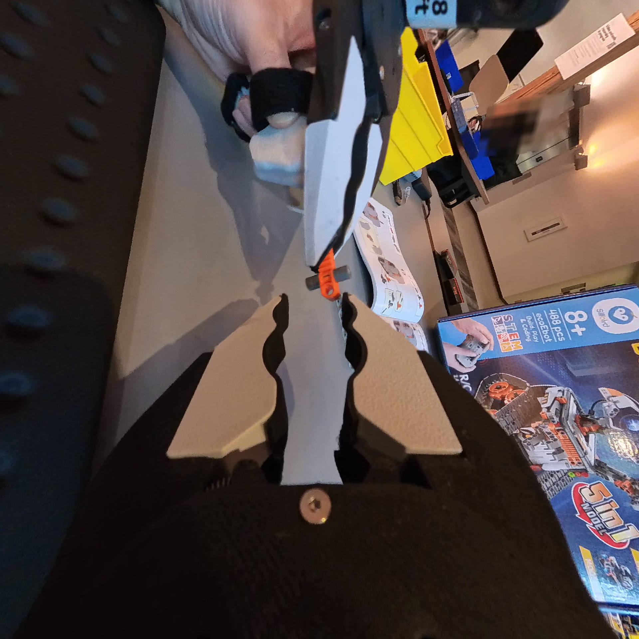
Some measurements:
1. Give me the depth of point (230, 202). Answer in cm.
19.0 cm
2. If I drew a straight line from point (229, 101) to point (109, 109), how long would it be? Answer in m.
0.087 m
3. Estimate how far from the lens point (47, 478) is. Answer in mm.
81 mm
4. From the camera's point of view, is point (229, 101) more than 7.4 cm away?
yes
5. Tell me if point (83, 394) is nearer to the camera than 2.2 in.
no
